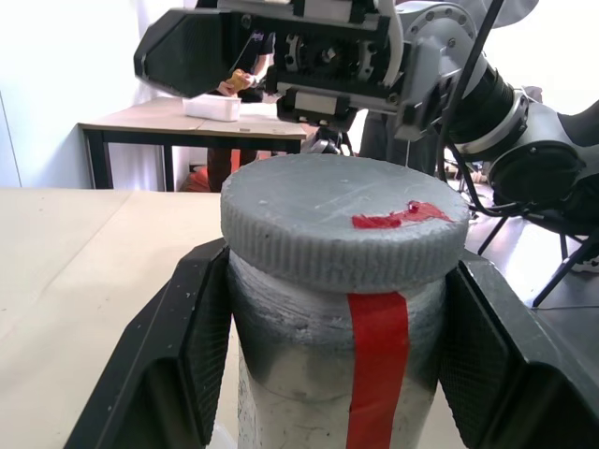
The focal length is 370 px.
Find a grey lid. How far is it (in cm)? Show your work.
Pixel: (287, 206)
Edge pixels: (220, 213), (465, 235)
Apparent size = sqrt((465 - 220)^2 + (235 - 213)^2) = 246 px
Actual size ≈ 4.5 cm
Depth = focal length * actual size / apparent size = 370 * 4.5 / 246 = 6.8 cm
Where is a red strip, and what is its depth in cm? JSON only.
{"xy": [379, 315], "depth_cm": 6.4}
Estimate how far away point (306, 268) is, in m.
0.061
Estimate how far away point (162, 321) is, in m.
0.065
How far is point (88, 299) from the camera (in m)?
0.352
